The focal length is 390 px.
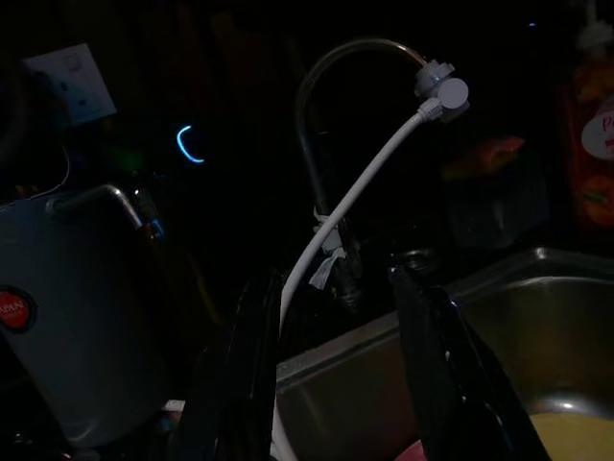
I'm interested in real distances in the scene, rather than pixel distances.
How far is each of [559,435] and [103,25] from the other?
2.321 feet

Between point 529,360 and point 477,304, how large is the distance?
105mm

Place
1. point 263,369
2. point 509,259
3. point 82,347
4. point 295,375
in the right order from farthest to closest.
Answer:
point 509,259
point 295,375
point 82,347
point 263,369

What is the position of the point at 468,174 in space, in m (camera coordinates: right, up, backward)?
(0.206, 0.070, -0.514)

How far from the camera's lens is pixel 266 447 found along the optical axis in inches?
2.82

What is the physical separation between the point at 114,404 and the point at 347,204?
0.973 ft

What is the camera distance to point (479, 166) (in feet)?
1.63

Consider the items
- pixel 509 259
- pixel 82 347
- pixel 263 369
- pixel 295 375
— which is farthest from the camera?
pixel 509 259

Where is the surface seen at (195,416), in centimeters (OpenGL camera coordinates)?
(-1.9, -3.0, -6.3)

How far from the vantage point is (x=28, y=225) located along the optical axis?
1.089 feet

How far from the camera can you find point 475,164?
0.50 m

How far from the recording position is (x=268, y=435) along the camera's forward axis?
0.242 ft

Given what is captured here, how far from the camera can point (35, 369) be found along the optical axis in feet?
1.18

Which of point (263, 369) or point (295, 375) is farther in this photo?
point (295, 375)

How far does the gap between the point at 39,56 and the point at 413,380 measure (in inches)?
20.19

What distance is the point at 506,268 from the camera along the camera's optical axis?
51.1 centimetres

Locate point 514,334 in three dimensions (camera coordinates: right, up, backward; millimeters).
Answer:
(254, -134, -489)

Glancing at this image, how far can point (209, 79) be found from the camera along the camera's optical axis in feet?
1.58

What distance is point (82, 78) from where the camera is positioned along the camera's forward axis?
439 mm

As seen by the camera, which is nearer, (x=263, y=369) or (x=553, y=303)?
(x=263, y=369)

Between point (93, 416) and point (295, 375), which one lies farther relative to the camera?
point (295, 375)

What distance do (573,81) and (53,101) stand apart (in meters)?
0.59

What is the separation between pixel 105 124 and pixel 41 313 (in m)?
0.23
